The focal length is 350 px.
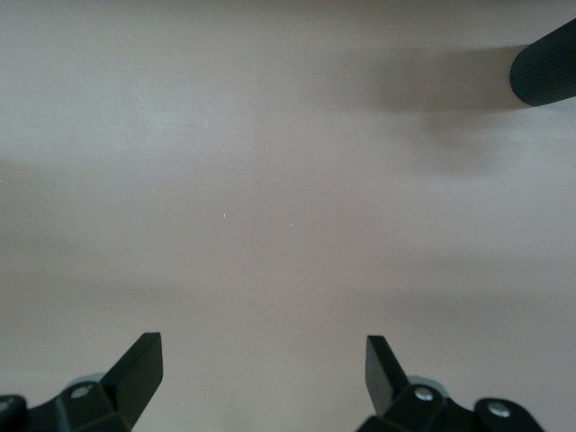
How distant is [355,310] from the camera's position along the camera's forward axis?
0.612m

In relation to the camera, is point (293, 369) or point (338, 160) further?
point (293, 369)

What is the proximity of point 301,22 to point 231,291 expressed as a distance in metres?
0.463

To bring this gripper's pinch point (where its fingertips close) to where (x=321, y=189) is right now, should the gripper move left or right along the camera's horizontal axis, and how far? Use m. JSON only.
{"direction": "right", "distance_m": 0.063}

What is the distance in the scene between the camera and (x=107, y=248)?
62.1 cm

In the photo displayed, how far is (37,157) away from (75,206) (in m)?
0.105

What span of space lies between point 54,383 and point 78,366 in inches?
2.50

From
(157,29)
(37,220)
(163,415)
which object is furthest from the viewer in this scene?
(163,415)

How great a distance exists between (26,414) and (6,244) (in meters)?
0.686

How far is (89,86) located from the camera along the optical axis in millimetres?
582

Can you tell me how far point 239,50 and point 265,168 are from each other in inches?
7.64

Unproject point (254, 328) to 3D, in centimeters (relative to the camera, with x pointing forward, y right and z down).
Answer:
(62.7, -6.5, 19.9)

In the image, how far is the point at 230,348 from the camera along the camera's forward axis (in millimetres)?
635

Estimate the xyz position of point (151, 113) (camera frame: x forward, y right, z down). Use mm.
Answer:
(583, -233, -174)

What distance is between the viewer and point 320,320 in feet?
2.027

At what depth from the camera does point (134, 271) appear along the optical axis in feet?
2.047

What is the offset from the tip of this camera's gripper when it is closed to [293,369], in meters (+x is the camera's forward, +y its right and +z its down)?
(0.470, 0.017, 0.218)

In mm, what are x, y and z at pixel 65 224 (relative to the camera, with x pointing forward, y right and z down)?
(619, -403, 13)

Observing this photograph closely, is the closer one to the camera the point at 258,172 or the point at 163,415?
the point at 258,172

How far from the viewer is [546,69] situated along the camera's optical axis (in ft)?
1.463

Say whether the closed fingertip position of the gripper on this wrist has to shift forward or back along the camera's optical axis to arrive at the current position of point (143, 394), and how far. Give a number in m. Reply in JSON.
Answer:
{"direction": "back", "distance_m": 0.031}

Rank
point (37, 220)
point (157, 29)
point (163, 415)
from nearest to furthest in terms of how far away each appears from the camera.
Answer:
point (157, 29), point (37, 220), point (163, 415)

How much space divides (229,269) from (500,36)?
0.579 meters

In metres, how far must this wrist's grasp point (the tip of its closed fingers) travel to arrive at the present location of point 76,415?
0.083

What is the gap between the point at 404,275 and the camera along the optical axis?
598mm

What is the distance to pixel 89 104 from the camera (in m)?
0.586

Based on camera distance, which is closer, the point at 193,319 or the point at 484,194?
the point at 484,194
